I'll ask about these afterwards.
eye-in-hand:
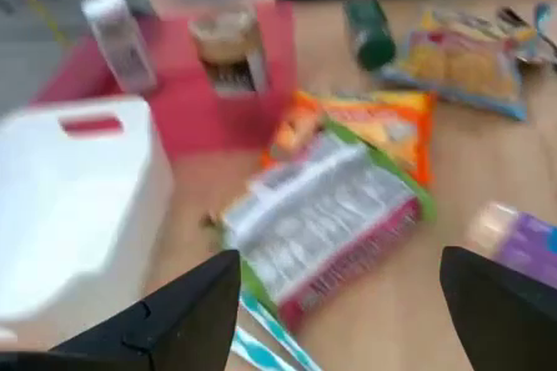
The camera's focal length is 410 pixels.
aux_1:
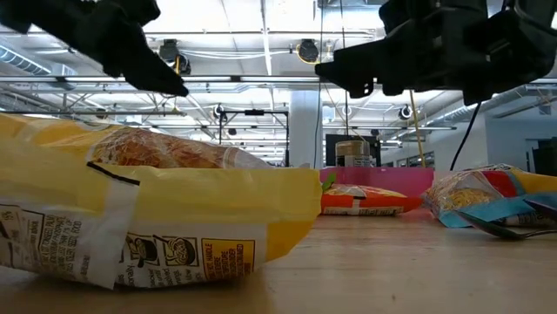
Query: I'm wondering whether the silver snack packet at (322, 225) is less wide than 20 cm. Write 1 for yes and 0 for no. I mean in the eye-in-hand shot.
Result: 1
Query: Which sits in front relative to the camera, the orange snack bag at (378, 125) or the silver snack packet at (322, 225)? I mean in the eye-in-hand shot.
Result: silver snack packet
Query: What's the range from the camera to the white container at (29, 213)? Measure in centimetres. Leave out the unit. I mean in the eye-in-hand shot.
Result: 35.6
